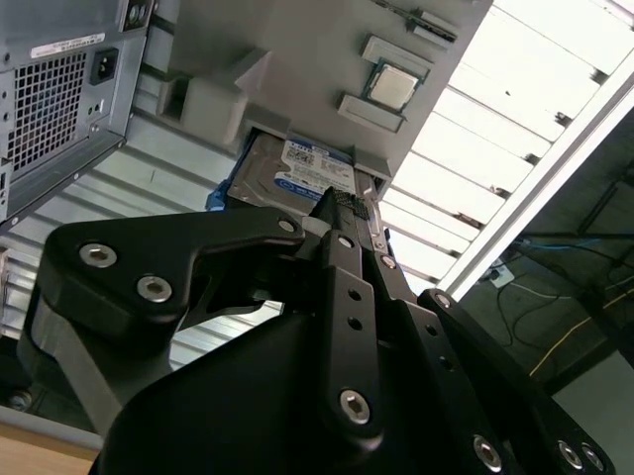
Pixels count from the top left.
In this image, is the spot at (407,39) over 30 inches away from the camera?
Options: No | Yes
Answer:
No
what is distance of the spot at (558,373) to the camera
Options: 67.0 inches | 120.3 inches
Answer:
67.0 inches
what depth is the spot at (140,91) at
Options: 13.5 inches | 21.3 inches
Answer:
13.5 inches
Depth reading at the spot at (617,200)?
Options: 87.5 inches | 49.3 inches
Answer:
49.3 inches
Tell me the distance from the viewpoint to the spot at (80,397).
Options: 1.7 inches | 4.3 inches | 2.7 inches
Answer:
2.7 inches
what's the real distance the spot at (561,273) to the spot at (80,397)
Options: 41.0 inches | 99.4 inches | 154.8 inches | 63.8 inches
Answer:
63.8 inches
